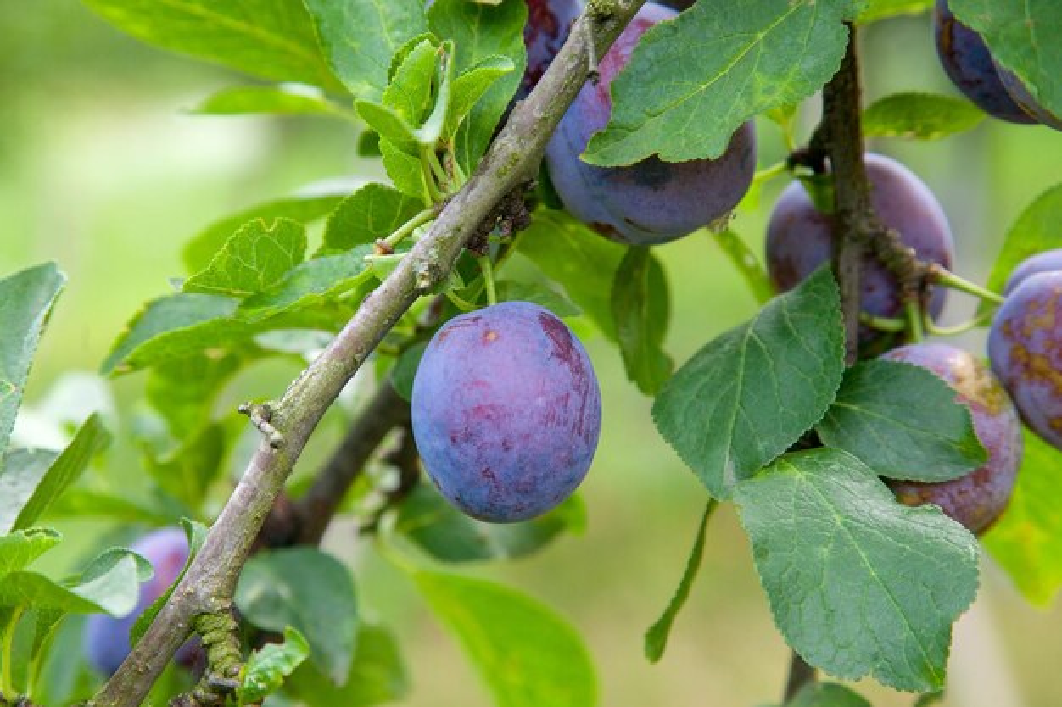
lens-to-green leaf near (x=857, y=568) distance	41.4 centimeters
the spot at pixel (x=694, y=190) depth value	45.5 centimeters
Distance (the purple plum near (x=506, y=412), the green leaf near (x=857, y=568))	8.2 centimeters
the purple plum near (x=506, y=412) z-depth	41.3 centimeters
